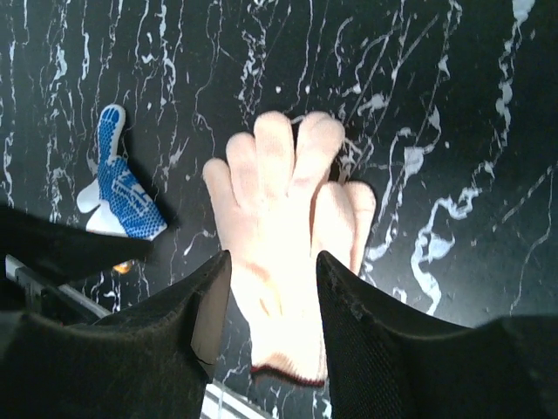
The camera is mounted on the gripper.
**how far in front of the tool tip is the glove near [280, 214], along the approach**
0.09 m

